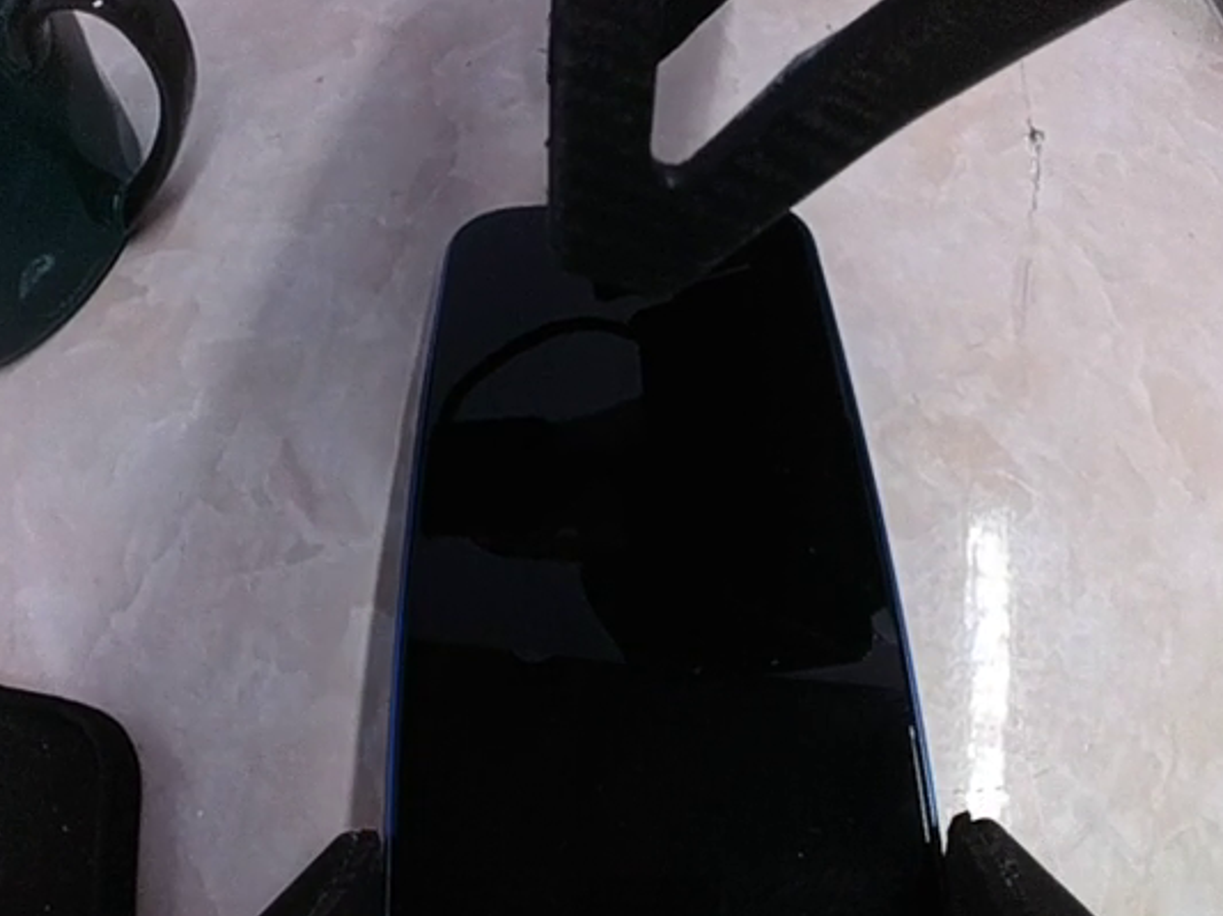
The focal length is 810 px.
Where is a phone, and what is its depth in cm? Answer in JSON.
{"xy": [659, 818], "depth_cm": 9.4}
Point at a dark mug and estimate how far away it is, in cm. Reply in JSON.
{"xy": [37, 180], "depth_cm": 12.6}
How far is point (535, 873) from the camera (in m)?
0.090
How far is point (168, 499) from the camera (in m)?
0.137
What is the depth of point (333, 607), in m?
0.130
